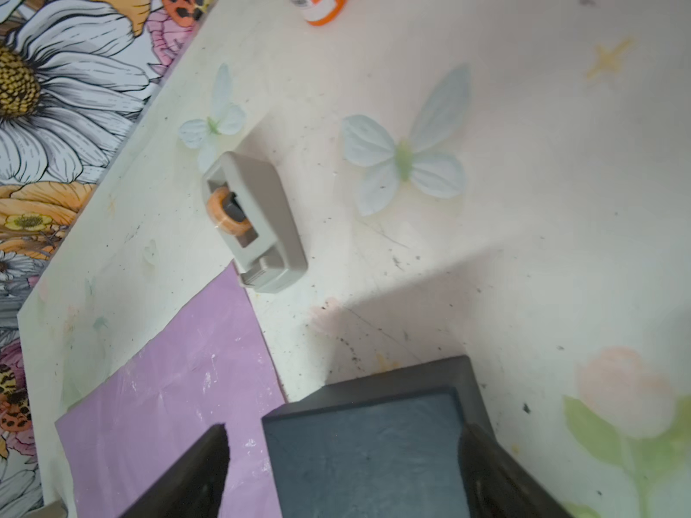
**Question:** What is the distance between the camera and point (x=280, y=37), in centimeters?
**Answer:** Around 29.8 cm.

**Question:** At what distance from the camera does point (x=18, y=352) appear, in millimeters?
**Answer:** It's roughly 708 mm from the lens.

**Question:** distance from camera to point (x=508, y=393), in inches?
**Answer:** About 7.3 in from the camera.

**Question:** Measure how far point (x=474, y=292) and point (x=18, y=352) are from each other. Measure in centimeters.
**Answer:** It's about 105.5 cm.

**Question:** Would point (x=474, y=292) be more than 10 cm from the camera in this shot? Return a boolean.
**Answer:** True

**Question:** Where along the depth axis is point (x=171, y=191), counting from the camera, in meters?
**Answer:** The depth is 0.384 m.

